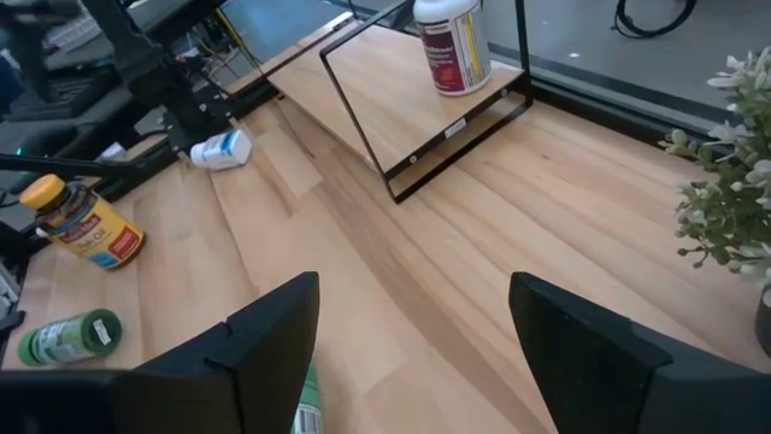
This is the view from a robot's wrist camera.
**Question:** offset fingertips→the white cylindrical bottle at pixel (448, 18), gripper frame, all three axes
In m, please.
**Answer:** Looks like 0.05 m to the right, 0.10 m up and 0.32 m forward.

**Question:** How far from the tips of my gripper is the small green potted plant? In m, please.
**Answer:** 0.15 m, roughly.

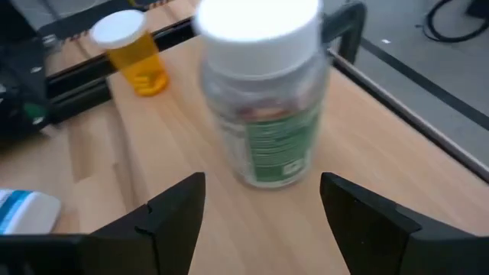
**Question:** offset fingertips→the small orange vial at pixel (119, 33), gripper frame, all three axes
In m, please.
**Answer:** Looks like 0.11 m to the left, 0.06 m up and 0.11 m forward.

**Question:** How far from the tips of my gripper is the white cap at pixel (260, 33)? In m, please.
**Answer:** 0.06 m, roughly.

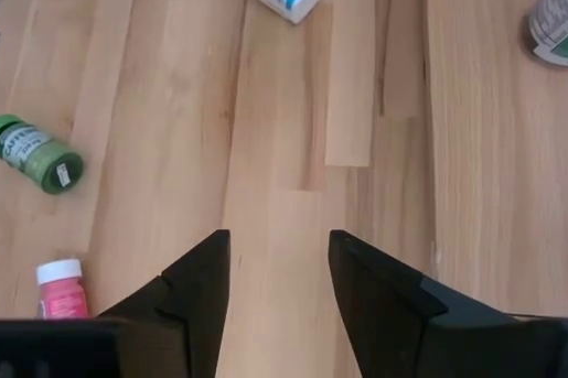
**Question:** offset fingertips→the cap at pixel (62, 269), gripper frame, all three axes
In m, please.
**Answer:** Looks like 0.19 m to the left, 0.14 m down and 0.18 m forward.

